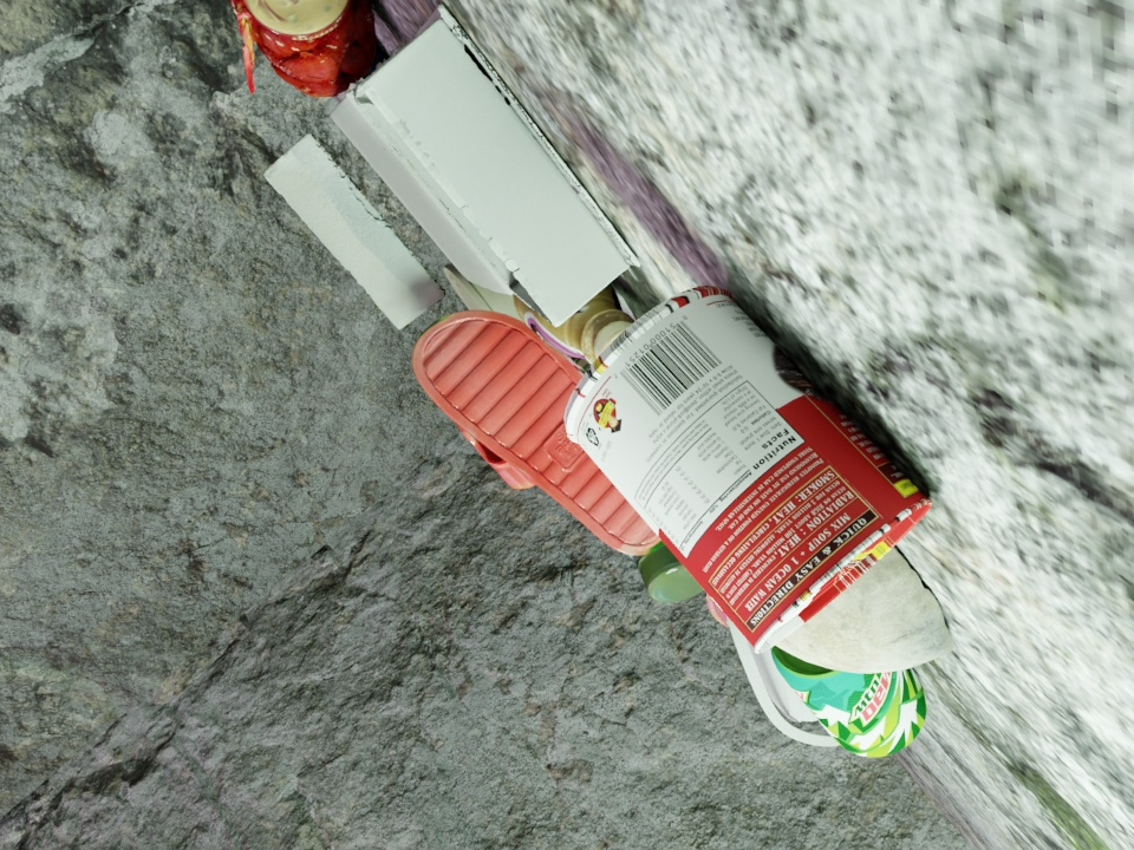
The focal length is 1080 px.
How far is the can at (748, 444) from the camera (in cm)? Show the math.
Edge pixels: (614, 341), (852, 582)
Physical size across the view ≈ 13.2 cm
Size in the image = √((852 − 614)² + (582 − 341)²) = 339 px
Depth = focal length × physical size ÷ size in the image = 1080 × 13.2 ÷ 339 = 42.1 cm
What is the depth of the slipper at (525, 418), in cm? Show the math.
Edge pixels: (447, 317), (650, 548)
Physical size across the view ≈ 24.4 cm
Size in the image = √((650 − 447)² + (548 − 317)²) = 308 px
Depth = focal length × physical size ÷ size in the image = 1080 × 24.4 ÷ 308 = 85.6 cm
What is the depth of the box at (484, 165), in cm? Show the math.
Edge pixels: (387, 59), (582, 307)
Physical size across the view ≈ 20.6 cm
Size in the image = √((582 − 387)² + (307 − 59)²) = 315 px
Depth = focal length × physical size ÷ size in the image = 1080 × 20.6 ÷ 315 = 70.6 cm
